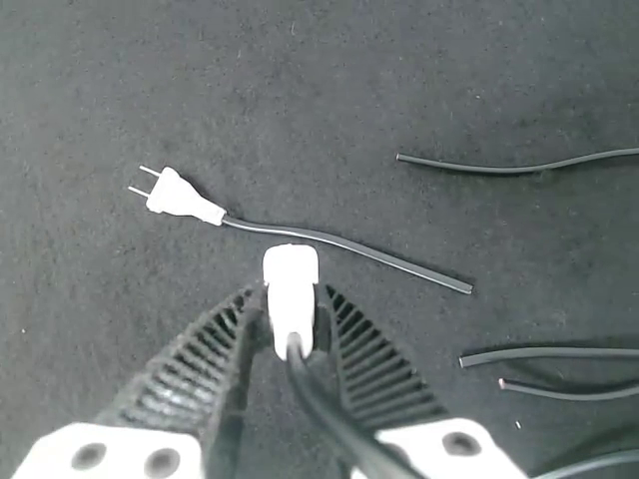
From the camera's viewpoint, the farther of point x=183, y=241 and point x=572, y=261 is point x=183, y=241.
From the camera's viewpoint, the farther of point x=373, y=362 and the loose white two-prong plug seen at x=176, y=195 is the loose white two-prong plug seen at x=176, y=195.
Point x=58, y=219 has a depth from the camera of 26 centimeters.
In this image, the depth of point x=93, y=220 is roughly 25 centimeters.
Along the camera's viewing axis, point x=184, y=20 is 25 centimeters out.
The distance from the loose white two-prong plug seen at x=176, y=195 to point x=58, y=219 is 8 centimeters.
